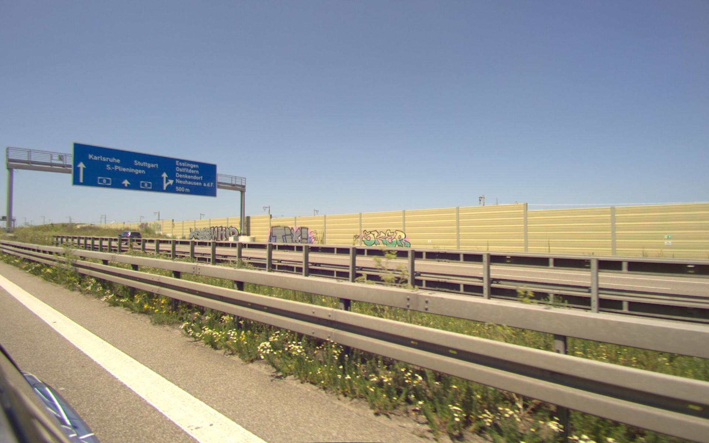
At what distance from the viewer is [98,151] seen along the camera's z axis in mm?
35788

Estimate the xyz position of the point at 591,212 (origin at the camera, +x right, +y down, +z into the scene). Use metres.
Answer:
(15.18, -0.47, 23.10)

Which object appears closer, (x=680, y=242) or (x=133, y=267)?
(x=133, y=267)

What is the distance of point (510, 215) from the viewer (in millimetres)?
26276

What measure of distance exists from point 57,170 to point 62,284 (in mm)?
30722

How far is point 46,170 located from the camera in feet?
108

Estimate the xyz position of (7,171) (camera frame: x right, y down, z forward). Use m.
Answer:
(-28.70, -3.97, 30.99)

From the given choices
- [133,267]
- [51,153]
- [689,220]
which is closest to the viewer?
[133,267]

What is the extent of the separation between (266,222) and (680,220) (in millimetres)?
38654

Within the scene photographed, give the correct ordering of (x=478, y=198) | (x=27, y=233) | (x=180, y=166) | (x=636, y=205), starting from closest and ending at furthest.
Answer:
(x=636, y=205), (x=27, y=233), (x=180, y=166), (x=478, y=198)

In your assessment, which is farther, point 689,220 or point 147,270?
point 689,220

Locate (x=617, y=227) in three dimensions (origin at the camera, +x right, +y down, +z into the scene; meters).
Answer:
(16.17, 0.45, 22.15)

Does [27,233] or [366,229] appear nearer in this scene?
[27,233]

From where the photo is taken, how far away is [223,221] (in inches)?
2092

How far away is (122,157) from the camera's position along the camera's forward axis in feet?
122

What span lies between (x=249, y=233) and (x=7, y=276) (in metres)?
36.9

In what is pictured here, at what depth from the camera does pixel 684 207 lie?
2016cm

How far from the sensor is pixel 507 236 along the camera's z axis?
86.4ft

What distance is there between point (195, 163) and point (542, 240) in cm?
3674

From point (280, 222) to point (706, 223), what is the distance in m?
36.7

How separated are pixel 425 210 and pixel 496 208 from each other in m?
5.91

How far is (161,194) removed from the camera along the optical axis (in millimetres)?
40065

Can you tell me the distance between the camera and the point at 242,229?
156ft
